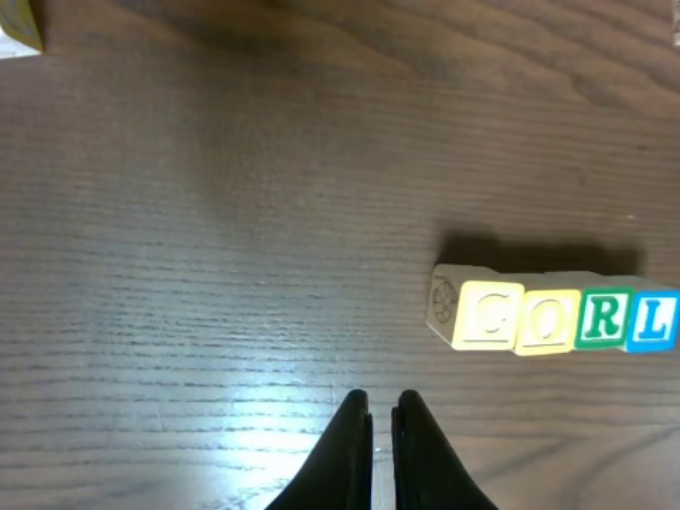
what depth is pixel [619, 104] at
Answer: 8.4 inches
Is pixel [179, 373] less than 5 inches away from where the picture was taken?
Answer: no
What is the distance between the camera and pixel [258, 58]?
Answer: 7.1 inches
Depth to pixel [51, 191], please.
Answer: 6.9 inches
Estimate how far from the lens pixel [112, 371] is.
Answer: 7.6 inches
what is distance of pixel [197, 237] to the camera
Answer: 7.4 inches
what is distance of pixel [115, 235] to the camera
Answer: 7.2 inches
